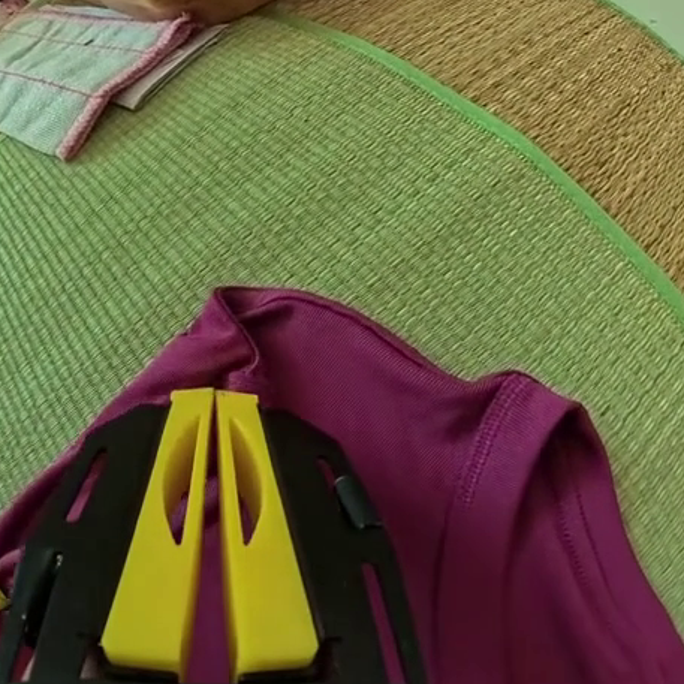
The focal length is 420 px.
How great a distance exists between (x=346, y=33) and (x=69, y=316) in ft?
0.940

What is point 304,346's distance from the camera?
19.3cm

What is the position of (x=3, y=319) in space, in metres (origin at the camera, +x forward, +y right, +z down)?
(0.213, -0.216, -0.022)

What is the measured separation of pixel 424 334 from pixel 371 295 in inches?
1.23

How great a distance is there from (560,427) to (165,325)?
196 millimetres

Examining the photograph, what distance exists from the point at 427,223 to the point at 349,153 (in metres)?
0.064

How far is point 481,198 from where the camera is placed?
22.7 centimetres

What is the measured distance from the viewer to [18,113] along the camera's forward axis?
0.898ft

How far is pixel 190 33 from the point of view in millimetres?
291

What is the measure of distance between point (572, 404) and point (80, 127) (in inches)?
13.56

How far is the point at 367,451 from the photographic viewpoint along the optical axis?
0.180 meters

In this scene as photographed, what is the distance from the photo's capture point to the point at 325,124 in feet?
0.820

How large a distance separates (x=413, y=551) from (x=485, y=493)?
39 mm

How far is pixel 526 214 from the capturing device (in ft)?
0.737

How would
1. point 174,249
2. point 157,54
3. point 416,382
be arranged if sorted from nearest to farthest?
point 416,382 → point 174,249 → point 157,54

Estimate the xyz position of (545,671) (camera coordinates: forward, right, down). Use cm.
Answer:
(14.8, 10.6, 13.9)

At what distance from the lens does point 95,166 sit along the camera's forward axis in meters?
0.252

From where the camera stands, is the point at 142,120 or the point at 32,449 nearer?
the point at 32,449

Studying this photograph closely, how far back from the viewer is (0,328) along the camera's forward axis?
0.211 m

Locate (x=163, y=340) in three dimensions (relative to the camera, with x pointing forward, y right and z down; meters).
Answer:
(0.206, -0.092, -0.002)

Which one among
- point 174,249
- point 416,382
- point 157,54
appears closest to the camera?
point 416,382

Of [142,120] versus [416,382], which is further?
[142,120]

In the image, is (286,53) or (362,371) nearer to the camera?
(362,371)
